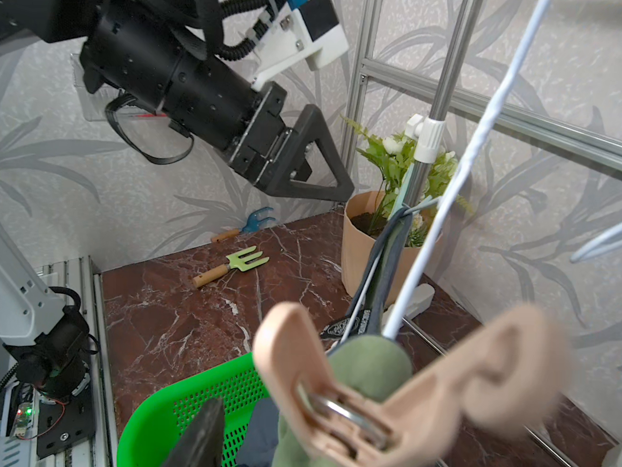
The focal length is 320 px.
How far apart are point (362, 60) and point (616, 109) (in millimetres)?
528

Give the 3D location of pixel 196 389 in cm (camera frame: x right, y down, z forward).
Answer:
(-16.1, 20.3, 44.0)

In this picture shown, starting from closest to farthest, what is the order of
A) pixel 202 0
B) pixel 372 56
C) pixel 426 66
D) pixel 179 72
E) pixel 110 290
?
pixel 202 0 < pixel 179 72 < pixel 110 290 < pixel 426 66 < pixel 372 56

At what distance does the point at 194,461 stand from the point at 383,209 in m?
0.64

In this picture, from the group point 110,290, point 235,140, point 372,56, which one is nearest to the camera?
point 235,140

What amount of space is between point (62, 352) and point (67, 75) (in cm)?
44.7

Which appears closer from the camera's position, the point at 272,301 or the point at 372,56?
the point at 272,301

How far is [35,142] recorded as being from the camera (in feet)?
1.89

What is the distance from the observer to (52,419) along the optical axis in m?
0.46

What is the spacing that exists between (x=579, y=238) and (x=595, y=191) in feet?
0.26

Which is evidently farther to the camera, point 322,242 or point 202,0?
point 322,242

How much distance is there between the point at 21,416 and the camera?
0.46m

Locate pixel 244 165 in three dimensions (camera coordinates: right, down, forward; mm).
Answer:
(-49, -46, 232)

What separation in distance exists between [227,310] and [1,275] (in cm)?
38.1

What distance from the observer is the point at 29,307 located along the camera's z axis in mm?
374

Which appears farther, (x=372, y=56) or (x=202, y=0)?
(x=372, y=56)

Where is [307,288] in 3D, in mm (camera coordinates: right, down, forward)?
(-11, 118, 740)

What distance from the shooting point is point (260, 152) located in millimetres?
234

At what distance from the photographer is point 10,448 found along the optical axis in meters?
0.43

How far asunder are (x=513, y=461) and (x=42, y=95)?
96.9 centimetres

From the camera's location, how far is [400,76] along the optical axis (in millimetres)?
754

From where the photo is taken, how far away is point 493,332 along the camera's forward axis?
0.07 metres

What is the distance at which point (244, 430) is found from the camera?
1.612ft
